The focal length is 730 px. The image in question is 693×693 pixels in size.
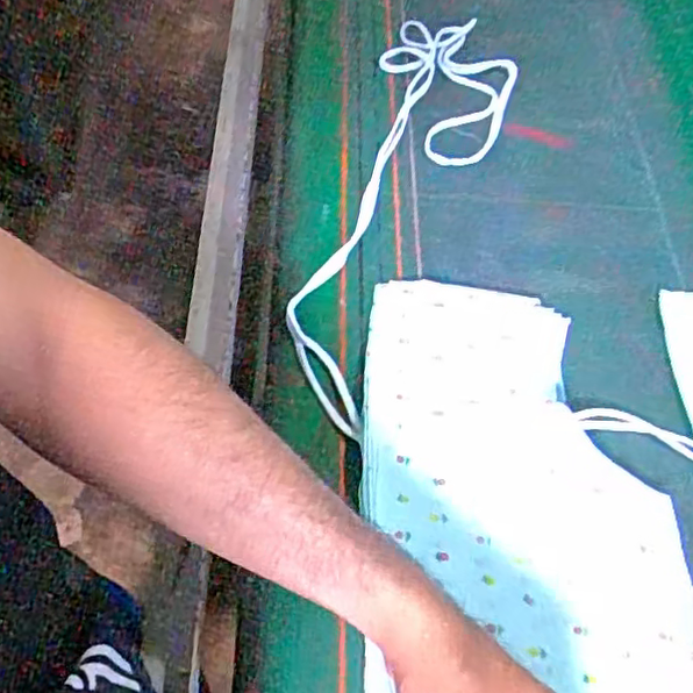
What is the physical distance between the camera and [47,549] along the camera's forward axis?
0.380 meters

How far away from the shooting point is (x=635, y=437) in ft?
1.808

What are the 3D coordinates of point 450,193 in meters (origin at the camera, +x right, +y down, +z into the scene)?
(0.095, -0.142, 0.683)

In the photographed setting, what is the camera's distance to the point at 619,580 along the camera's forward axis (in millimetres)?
481

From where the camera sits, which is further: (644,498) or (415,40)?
(415,40)

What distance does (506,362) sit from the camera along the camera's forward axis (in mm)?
552

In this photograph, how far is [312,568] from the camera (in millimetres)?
371

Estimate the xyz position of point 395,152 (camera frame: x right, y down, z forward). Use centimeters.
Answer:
(4.6, -18.4, 69.3)

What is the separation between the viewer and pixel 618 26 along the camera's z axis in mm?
737

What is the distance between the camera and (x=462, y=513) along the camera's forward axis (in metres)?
0.488

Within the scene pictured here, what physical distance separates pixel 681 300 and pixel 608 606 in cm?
27.8

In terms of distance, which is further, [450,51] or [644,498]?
[450,51]

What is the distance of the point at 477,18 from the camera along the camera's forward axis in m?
0.776

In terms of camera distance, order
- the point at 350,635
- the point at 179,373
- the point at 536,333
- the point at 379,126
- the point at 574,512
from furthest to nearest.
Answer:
the point at 379,126 → the point at 536,333 → the point at 574,512 → the point at 350,635 → the point at 179,373

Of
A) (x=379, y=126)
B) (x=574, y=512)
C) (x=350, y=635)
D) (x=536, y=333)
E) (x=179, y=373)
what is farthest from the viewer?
(x=379, y=126)

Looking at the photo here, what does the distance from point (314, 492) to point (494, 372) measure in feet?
0.718

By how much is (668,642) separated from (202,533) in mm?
296

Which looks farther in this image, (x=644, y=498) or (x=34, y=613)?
(x=644, y=498)

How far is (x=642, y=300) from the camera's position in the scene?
640 millimetres

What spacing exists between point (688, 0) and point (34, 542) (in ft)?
2.365

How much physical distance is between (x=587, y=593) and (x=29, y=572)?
1.095 feet

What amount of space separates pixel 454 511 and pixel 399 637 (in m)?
0.138

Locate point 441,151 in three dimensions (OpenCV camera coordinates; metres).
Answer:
(0.088, -0.184, 0.696)
